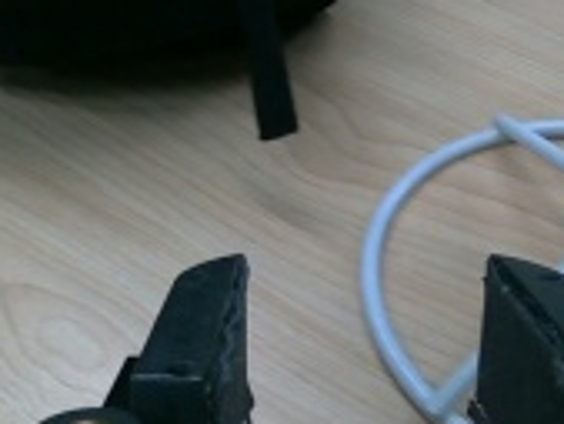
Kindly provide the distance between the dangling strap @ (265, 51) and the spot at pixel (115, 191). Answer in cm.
6.9 centimetres.
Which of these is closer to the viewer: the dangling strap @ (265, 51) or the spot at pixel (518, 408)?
The spot at pixel (518, 408).
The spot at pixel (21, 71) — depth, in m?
0.293 metres.
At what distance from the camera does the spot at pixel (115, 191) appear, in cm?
24.1 centimetres.
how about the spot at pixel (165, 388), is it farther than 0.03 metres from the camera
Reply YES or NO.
YES.
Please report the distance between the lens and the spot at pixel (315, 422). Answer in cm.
17.7 centimetres.
